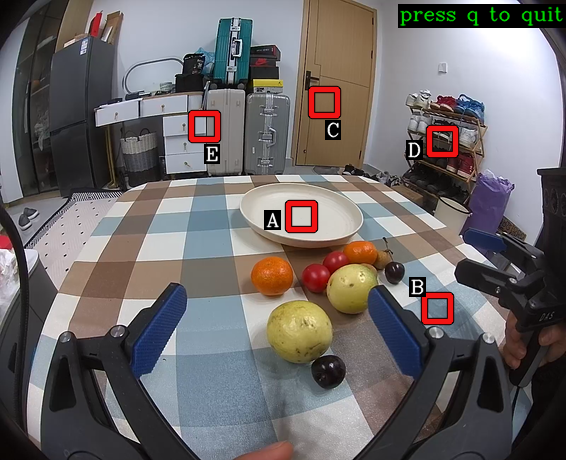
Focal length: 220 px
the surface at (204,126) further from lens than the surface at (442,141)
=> yes
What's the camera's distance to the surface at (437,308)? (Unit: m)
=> About 0.19 m.
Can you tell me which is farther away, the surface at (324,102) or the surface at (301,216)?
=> The surface at (324,102) is the farther one.
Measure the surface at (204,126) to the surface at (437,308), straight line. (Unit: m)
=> Approximately 1.74 m.
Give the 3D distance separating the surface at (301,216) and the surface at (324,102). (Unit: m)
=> Looks like 2.17 m.
